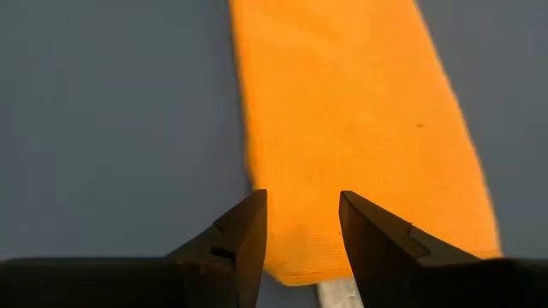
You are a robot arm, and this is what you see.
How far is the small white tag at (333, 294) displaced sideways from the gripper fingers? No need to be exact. 2 centimetres to the right
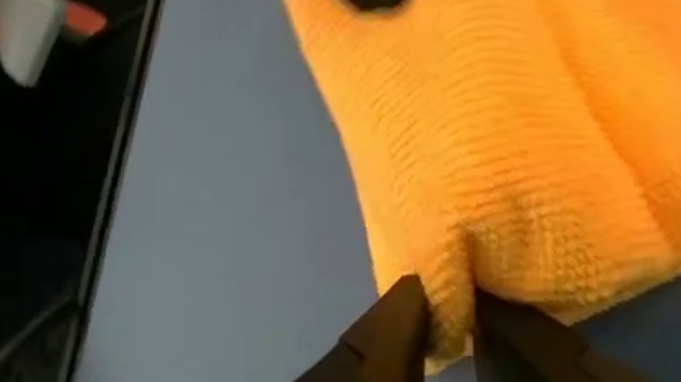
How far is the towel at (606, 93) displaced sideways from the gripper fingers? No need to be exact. 3 centimetres to the right
